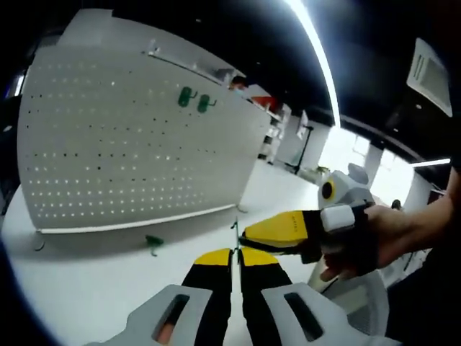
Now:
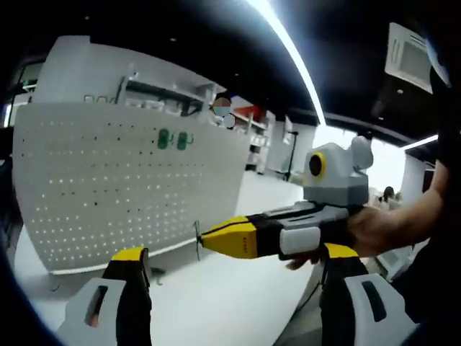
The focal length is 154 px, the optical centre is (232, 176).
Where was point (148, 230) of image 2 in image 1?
[151, 194]
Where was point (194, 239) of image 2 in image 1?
[199, 213]
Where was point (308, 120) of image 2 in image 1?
[324, 119]
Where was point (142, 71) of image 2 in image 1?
[163, 48]
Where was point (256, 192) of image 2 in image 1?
[264, 179]
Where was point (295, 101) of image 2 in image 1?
[314, 98]
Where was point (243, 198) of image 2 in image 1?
[252, 182]
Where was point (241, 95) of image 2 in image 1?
[260, 84]
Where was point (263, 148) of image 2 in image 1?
[275, 140]
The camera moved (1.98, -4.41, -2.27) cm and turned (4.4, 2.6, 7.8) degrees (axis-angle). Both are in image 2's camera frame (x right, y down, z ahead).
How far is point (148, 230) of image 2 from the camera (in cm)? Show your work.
Match in image 1: (151, 194)
Lens distortion: too large to triangulate
Depth ≈ 32.7 cm
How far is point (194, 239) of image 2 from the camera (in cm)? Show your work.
Match in image 1: (199, 213)
Lens distortion: too large to triangulate
Depth ≈ 47.0 cm
